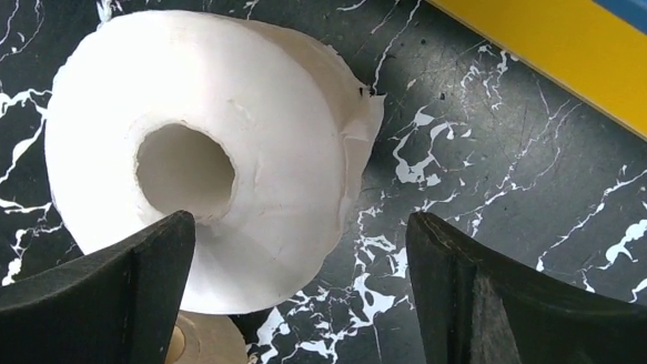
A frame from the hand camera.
To focus on the white roll @ (238, 122) instead of the tan roll @ (205, 363), should a photographer set the lens nearer or farther?

Nearer

If the items were numbered upward starting from the bottom of the picture, which of the white roll @ (238, 122) or the tan roll @ (205, 363) gets the larger number?

The white roll

Which side of the tan roll @ (205, 363) would you tap to send it away from the middle of the picture, left or right?

Right

